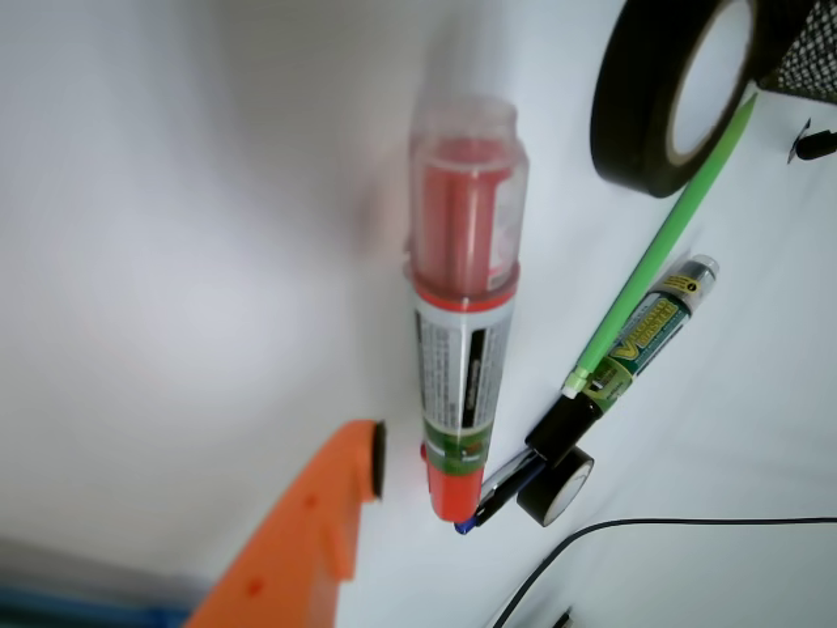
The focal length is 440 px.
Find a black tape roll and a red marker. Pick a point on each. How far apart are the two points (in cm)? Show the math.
Black tape roll: at (544, 497), depth: about 23.4 cm
Red marker: at (468, 166), depth: about 7.2 cm
Offset in the image plane: about 12.8 cm
Depth offset = 23.4 - 7.2 = 16.2 cm
Straight-line distance = sqrt(offset in the image plane^2 + depth offset^2) = sqrt(12.8^2 + 16.2^2) = 20.6 cm
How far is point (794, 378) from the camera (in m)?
0.485
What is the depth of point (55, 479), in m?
0.068
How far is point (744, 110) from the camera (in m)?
0.178
